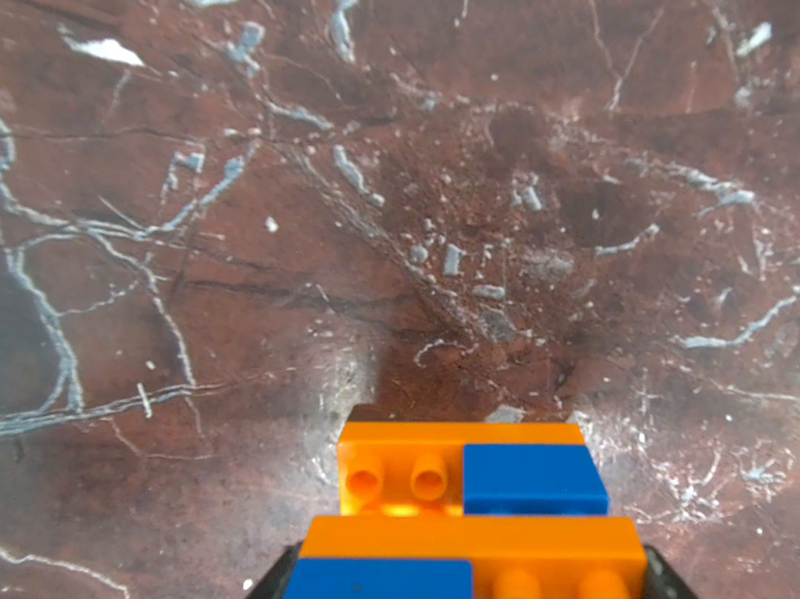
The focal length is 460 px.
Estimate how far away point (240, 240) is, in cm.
11.3
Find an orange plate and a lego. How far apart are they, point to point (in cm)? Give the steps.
Orange plate: pixel (379, 449), depth ≈ 11.5 cm
Lego: pixel (526, 478), depth ≈ 10.6 cm
Offset in the image plane ≈ 3.5 cm
Depth offset = 11.5 - 10.6 = 0.9 cm
Total distance = √(offset in the image plane² + depth offset²) = √(3.5² + 0.9²) = 3.6 cm
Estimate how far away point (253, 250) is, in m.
0.114
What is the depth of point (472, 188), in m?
0.110
